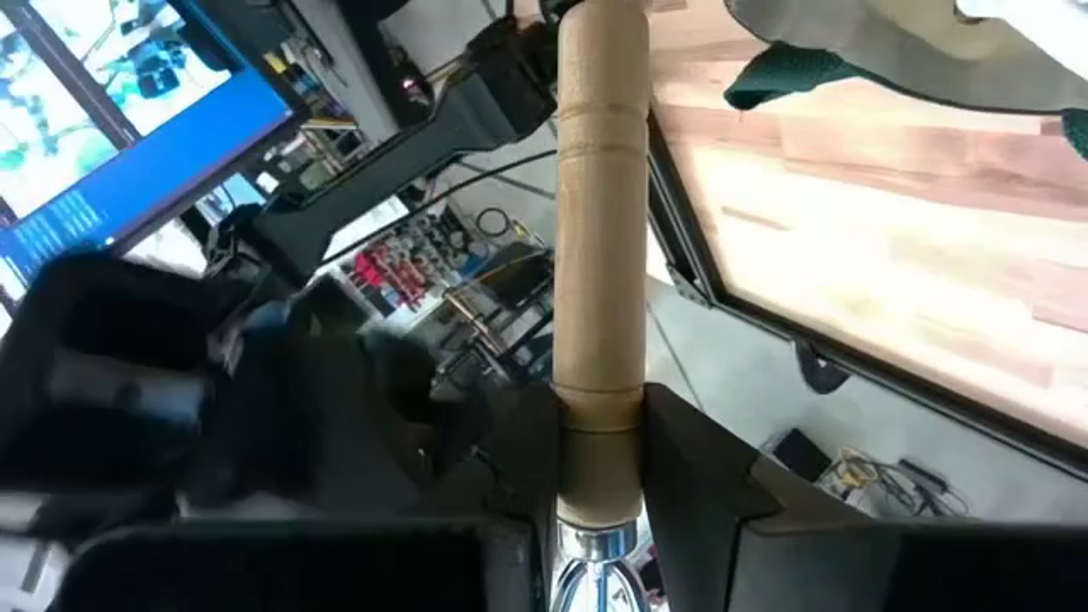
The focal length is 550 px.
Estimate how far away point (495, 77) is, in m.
0.460
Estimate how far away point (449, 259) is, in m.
5.741
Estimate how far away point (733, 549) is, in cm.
5.9
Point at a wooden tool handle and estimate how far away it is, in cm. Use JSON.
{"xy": [606, 73], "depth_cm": 9.3}
